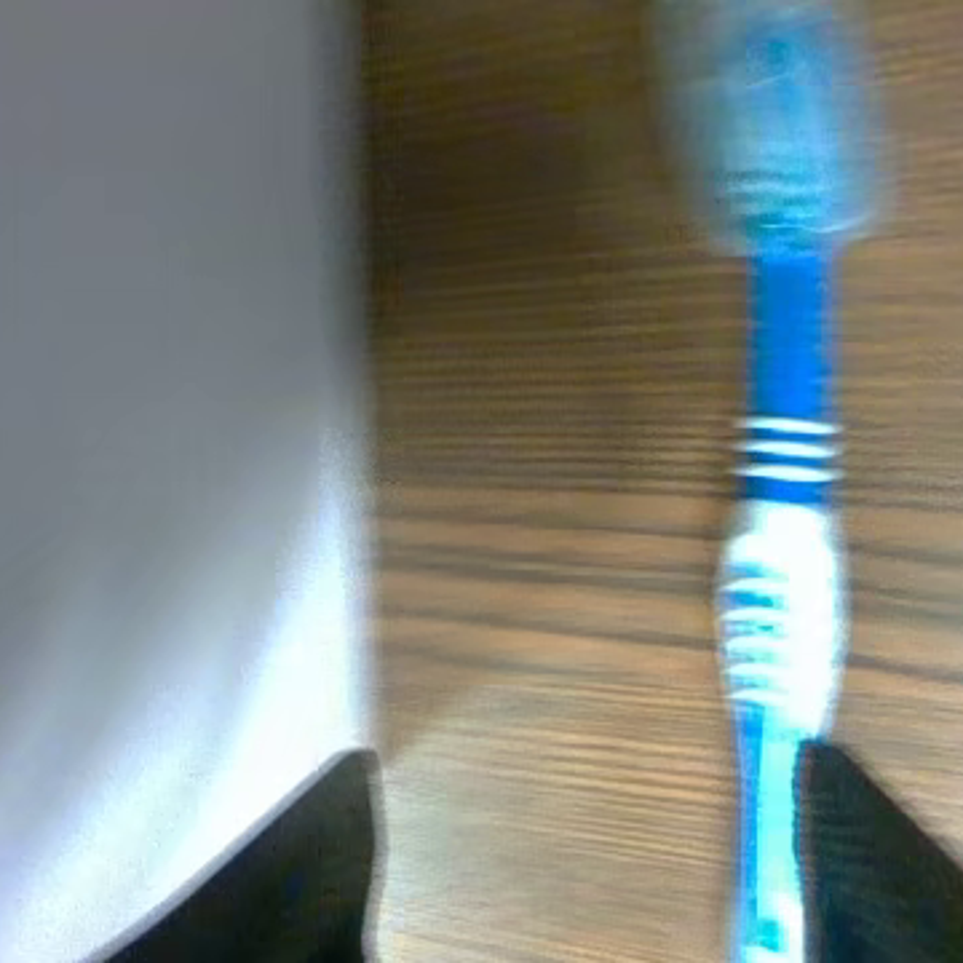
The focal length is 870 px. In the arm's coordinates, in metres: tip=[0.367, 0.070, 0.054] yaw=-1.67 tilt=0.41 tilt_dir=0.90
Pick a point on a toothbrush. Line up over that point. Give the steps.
Toothbrush: pixel (782, 539)
Spot straight below the gripper: (694, 605)
Gap right in the picture ≈ 0.015 m
Gap up in the picture ≈ 0.016 m
Picture right, in the arm's axes = (cos(yaw), sin(yaw)) = (cos(-1.67), sin(-1.67)) = (-0.099, -0.995)
Picture up, in the arm's axes = (-sin(yaw), cos(yaw)) = (0.995, -0.099)
Move = gap right * picture right + gap up * picture up = 0.015 * (-0.099, -0.995) + 0.016 * (0.995, -0.099) = (0.014, -0.017) m
New position = tip + move = (0.367, 0.070) + (0.014, -0.017) = (0.381, 0.053) m
Length of the move = sqrt(0.014^2 + (-0.017)^2) = 0.022 m
Already lined up (within 0.02 m)? 0.022 >= 0.02, so no
